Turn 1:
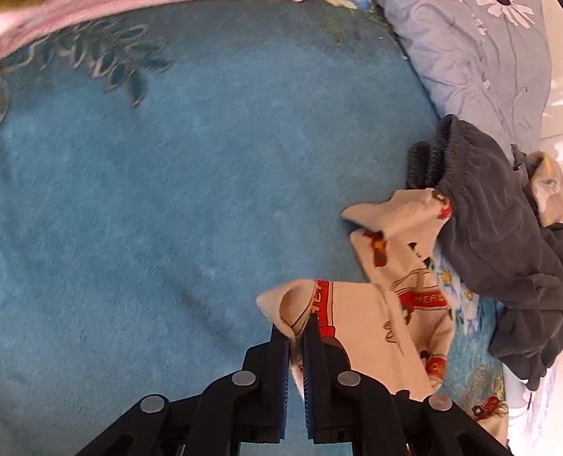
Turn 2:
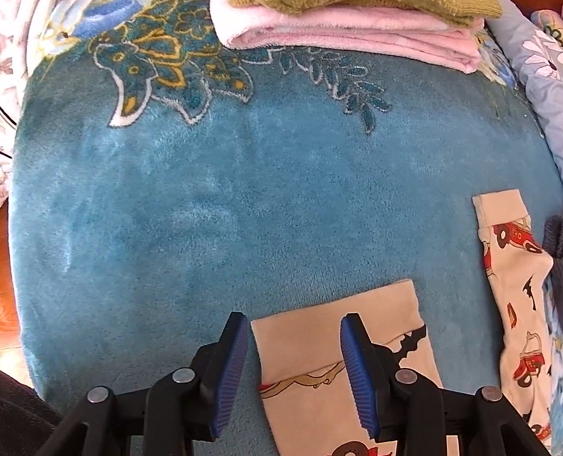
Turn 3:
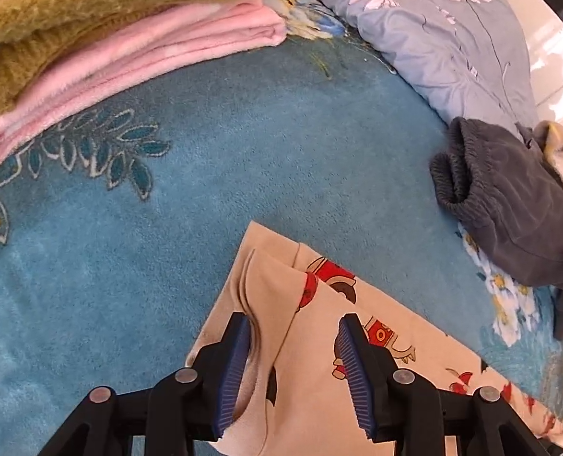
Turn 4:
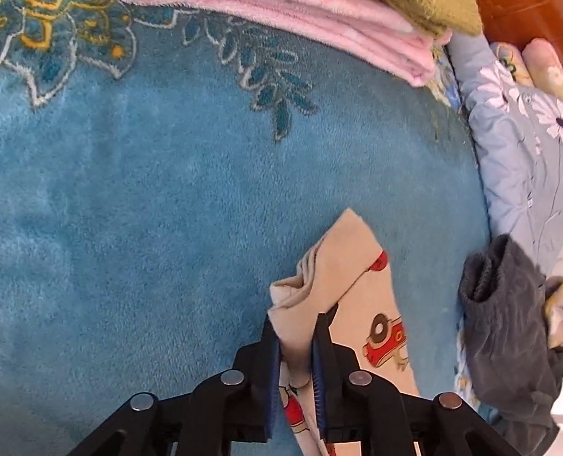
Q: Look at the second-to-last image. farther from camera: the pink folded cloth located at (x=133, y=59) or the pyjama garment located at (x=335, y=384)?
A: The pink folded cloth is more distant.
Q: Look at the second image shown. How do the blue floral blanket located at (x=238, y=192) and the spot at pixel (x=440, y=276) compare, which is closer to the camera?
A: The blue floral blanket located at (x=238, y=192) is in front.
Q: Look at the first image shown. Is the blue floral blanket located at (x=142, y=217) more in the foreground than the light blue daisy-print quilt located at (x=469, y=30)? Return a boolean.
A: true
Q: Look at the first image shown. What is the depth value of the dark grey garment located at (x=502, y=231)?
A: 32.0 centimeters or so.
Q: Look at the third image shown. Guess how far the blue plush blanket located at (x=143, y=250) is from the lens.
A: 14.2 centimeters or so.
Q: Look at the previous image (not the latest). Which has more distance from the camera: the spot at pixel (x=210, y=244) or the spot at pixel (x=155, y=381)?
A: The spot at pixel (x=210, y=244) is further.
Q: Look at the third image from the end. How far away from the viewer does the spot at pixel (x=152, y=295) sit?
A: Roughly 13.7 centimeters from the viewpoint.
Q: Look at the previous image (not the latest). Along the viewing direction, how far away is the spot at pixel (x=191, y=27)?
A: 18.1 centimeters or so.
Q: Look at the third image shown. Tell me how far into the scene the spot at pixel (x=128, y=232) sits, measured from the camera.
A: It's about 14.2 centimeters away.
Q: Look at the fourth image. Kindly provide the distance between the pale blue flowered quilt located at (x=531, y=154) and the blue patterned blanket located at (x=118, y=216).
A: Around 70.5 centimeters, point to point.
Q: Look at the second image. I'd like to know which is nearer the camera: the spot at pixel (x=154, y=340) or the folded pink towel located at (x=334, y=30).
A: Should be the spot at pixel (x=154, y=340).
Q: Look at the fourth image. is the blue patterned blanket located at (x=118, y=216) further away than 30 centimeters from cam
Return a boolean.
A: false
